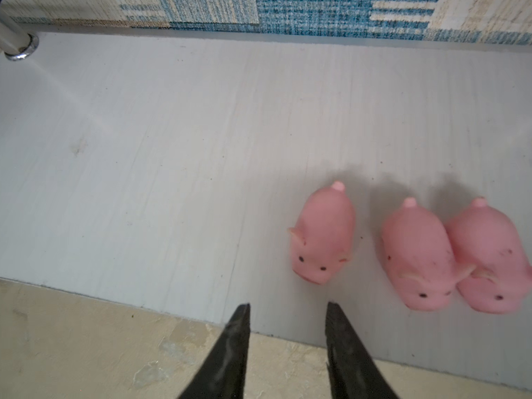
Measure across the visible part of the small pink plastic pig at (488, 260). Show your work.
Physical size ≈ 3.6 cm
Edge pixels: (458, 288), (517, 234)
Size in pixels = √((517 − 458)² + (288 − 234)²) = 80 px
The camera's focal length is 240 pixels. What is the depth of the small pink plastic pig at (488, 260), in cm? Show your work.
Depth = focal length × physical size / size in pixels = 240 × 3.6 / 80 = 10.8 cm
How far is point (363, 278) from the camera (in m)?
0.13
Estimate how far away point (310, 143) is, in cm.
16.2
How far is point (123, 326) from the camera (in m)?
0.19
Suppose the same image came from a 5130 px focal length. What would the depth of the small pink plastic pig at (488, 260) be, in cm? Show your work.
Depth = focal length × physical size / size in pixels = 5130 × 3.6 / 80 = 230.8 cm
